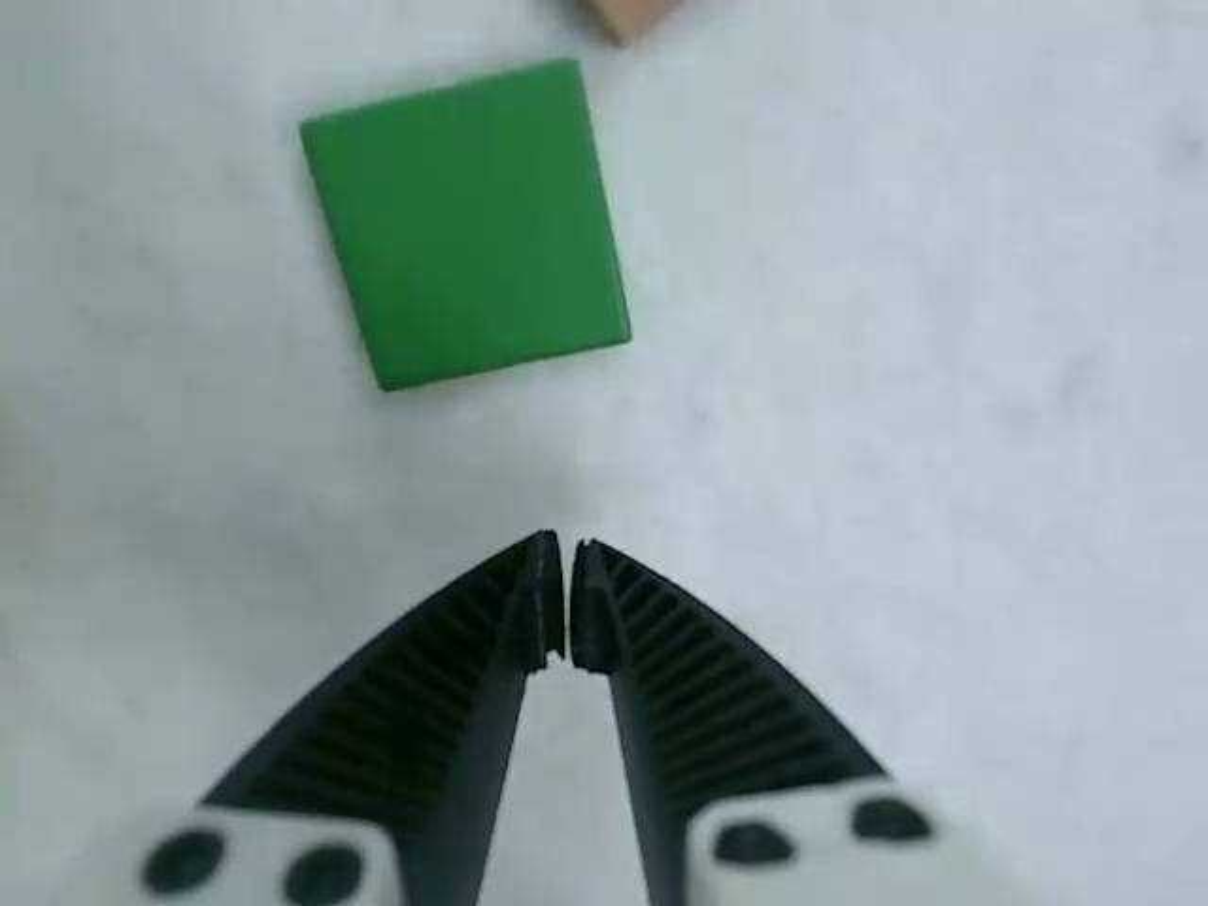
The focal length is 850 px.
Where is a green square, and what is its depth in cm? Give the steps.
Pixel: (469, 223)
Opposite edges: (437, 89), (503, 366)
Apparent span = sqrt((503 - 437)^2 + (366 - 89)^2) = 285 px
True span: about 3.5 cm
Distance = focal length * true span / apparent span = 850 * 3.5 / 285 = 10.4 cm
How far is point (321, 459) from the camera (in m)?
0.129
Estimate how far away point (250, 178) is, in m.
0.116
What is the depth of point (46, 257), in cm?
12.0
